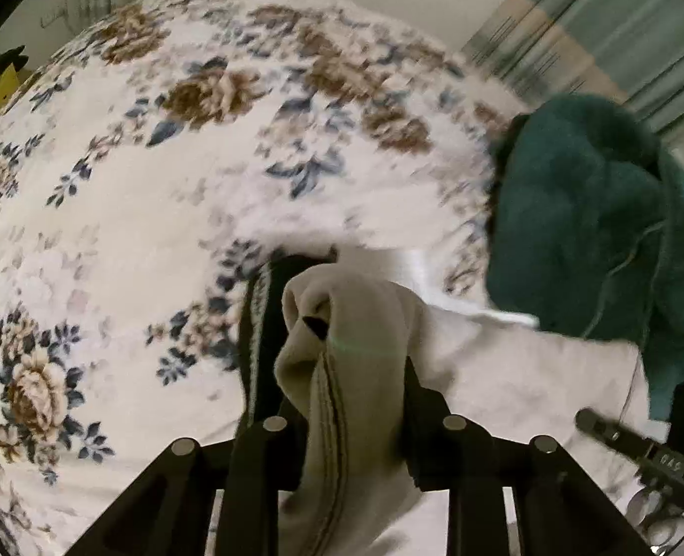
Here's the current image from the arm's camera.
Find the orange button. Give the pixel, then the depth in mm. not in frame
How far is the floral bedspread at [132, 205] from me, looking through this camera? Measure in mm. 295
